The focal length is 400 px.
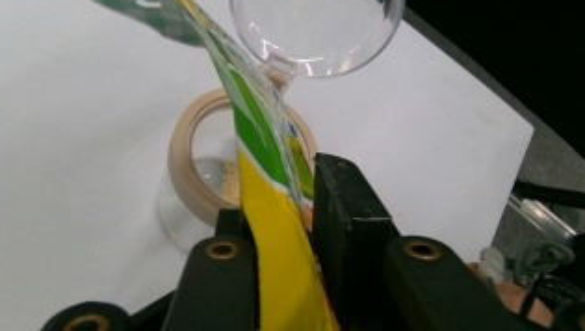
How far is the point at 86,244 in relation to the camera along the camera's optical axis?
242 mm

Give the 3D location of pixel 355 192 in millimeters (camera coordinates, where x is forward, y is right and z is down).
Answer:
(89, 14, 6)

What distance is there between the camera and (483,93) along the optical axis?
0.449 metres

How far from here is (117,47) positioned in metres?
0.306

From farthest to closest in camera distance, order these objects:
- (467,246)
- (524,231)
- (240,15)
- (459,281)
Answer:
1. (524,231)
2. (467,246)
3. (240,15)
4. (459,281)

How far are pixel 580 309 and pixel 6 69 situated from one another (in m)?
0.328

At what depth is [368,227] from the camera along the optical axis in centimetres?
7.9

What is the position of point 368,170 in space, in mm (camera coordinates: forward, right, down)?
(352, 64, 4)

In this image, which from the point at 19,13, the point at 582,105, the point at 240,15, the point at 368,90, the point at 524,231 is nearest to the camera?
the point at 240,15

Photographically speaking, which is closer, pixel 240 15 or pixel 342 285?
pixel 342 285

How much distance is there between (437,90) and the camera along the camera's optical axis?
1.392 ft

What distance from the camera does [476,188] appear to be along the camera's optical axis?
391 mm

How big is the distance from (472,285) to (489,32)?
1210 mm

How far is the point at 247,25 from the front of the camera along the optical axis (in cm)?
20.5

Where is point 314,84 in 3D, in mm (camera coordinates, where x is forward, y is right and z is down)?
(367, 19, -72)

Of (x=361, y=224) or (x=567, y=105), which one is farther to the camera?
(x=567, y=105)

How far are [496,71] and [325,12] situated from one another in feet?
3.817

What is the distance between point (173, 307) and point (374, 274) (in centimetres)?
4.1

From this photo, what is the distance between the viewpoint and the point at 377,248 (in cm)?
8.0

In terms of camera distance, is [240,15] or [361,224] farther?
[240,15]

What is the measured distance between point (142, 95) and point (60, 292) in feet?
0.490

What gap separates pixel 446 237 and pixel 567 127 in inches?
45.64

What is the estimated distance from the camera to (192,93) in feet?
1.034
